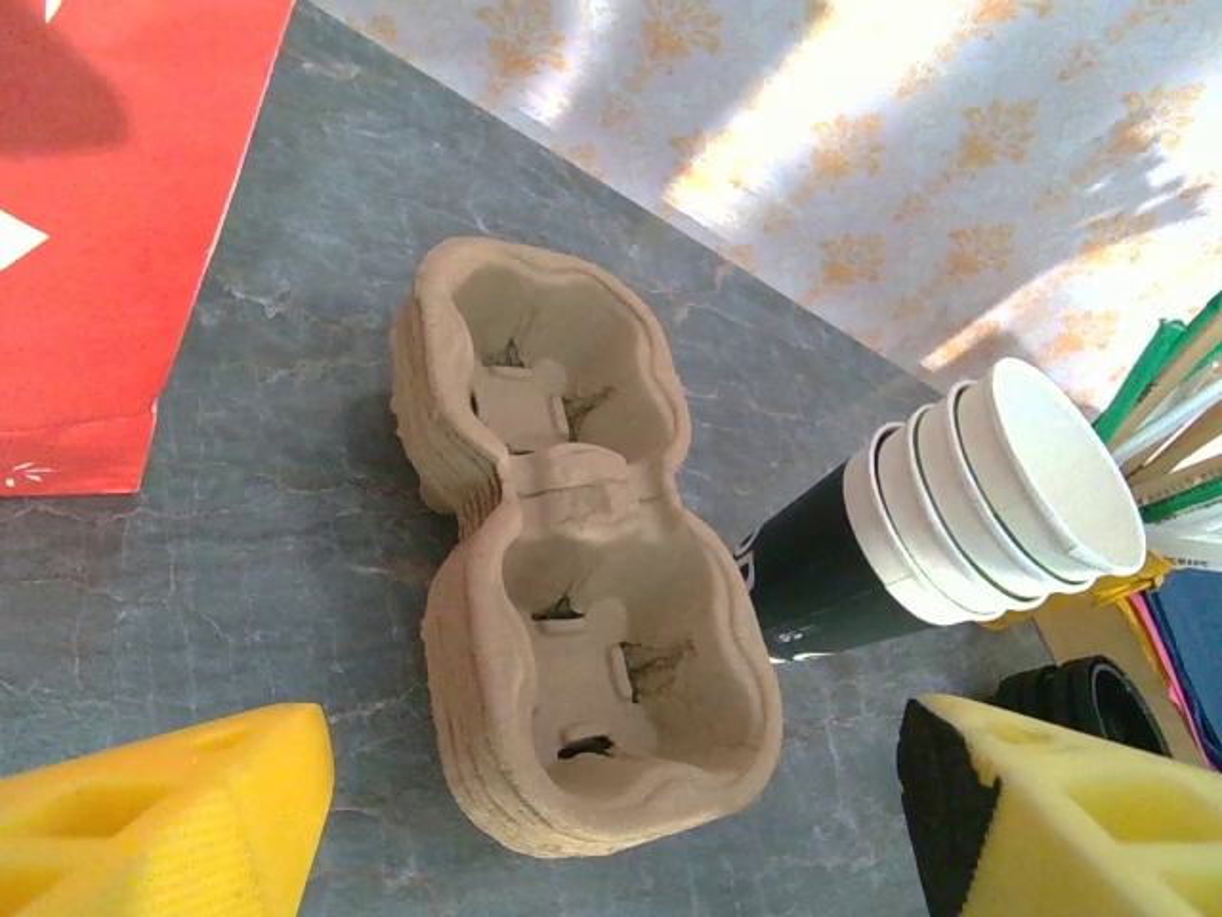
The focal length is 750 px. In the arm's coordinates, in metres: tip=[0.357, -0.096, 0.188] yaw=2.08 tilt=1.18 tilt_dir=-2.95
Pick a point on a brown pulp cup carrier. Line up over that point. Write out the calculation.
Brown pulp cup carrier: at (604, 692)
Spot straight below the gripper: (253, 882)
Offset right in the image ≈ 0.092 m
Offset up in the image ≈ 0.061 m
Image right, in the arm's axes = (cos(yaw), sin(yaw)) = (cos(2.08), sin(2.08)) = (-0.487, 0.873)
Image up, in the arm's axes = (-sin(yaw), cos(yaw)) = (-0.873, -0.487)
Move = offset right * image right + offset up * image up = 0.092 * (-0.487, 0.873) + 0.061 * (-0.873, -0.487) = (-0.098, 0.051) m
Target = tip + move = (0.357, -0.096) + (-0.098, 0.051) = (0.259, -0.045) m
Length of the move = sqrt((-0.098)^2 + 0.051^2) = 0.110 m
Lined up already (within 0.02 m)? 0.110 >= 0.02, so no
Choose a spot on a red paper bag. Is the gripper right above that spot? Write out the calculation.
Red paper bag: at (128, 96)
Spot straight below the gripper: (253, 882)
Offset right in the image ≈ -0.083 m
Offset up in the image ≈ 0.093 m
Image right, in the arm's axes = (cos(yaw), sin(yaw)) = (cos(2.08), sin(2.08)) = (-0.487, 0.873)
Image up, in the arm's axes = (-sin(yaw), cos(yaw)) = (-0.873, -0.487)
Move = offset right * image right + offset up * image up = -0.083 * (-0.487, 0.873) + 0.093 * (-0.873, -0.487) = (-0.041, -0.118) m
Target = tip + move = (0.357, -0.096) + (-0.041, -0.118) = (0.316, -0.214) m
Length of the move = sqrt((-0.041)^2 + (-0.118)^2) = 0.125 m
Lined up (within 0.02 m)? 0.125 >= 0.02, so no
